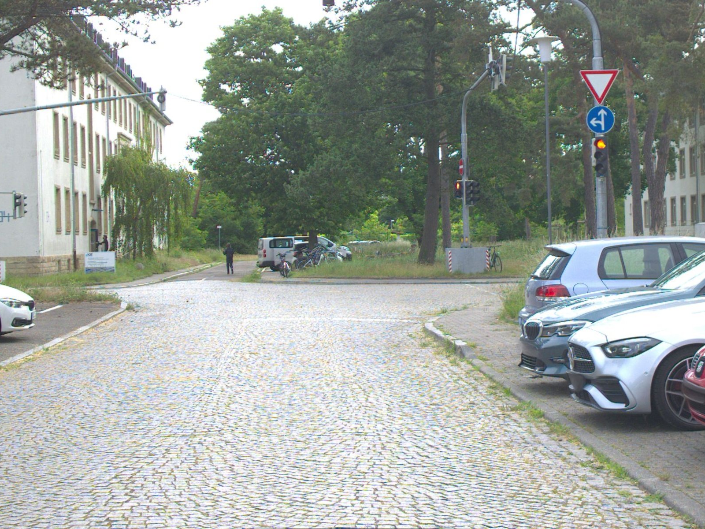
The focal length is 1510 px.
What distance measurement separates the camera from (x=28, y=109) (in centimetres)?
5561

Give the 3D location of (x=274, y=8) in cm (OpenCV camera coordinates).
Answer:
(-387, -1261, 7482)

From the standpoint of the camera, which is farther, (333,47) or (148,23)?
(333,47)

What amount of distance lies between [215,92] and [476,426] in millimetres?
63446

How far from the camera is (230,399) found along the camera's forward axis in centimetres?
1432

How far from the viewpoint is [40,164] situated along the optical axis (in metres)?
64.8

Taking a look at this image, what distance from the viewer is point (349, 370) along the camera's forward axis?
17213mm

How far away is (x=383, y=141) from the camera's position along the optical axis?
58.5 metres

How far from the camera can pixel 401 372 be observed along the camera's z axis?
16.9 meters

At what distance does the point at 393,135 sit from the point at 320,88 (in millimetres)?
12661

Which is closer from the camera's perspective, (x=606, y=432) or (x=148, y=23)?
(x=606, y=432)

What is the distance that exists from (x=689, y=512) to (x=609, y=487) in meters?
1.08

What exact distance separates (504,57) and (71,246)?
1123 inches

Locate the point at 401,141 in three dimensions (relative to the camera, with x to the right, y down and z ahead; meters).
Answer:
(1.96, -4.88, 60.21)

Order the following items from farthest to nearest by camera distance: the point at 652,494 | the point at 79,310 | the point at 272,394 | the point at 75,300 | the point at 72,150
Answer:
the point at 72,150
the point at 75,300
the point at 79,310
the point at 272,394
the point at 652,494

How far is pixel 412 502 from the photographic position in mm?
8747

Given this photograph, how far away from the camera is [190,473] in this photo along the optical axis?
32.1 ft

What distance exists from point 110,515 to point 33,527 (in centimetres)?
43

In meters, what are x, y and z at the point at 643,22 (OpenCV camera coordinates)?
(9.58, -7.91, 49.68)

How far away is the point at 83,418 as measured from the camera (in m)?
13.1

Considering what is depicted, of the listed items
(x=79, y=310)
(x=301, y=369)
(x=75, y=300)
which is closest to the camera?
(x=301, y=369)

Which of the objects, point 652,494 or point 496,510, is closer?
point 496,510

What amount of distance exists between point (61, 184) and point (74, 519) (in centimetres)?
6019
